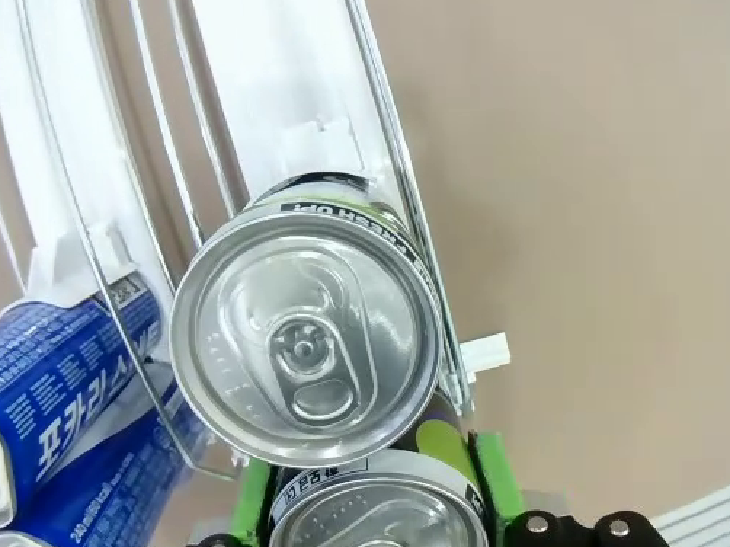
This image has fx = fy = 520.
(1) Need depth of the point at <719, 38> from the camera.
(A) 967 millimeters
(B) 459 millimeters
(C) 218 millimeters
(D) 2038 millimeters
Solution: (C) 218 millimeters
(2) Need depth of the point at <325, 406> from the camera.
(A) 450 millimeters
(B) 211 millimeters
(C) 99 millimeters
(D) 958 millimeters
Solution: (C) 99 millimeters
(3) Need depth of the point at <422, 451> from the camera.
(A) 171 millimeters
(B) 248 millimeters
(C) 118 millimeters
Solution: (C) 118 millimeters
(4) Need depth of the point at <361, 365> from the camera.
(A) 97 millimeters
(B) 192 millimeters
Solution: (A) 97 millimeters
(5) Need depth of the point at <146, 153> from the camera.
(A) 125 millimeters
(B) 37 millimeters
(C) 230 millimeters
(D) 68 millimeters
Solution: (C) 230 millimeters
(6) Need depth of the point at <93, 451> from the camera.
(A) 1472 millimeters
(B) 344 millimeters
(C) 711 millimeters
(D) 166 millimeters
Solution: (D) 166 millimeters
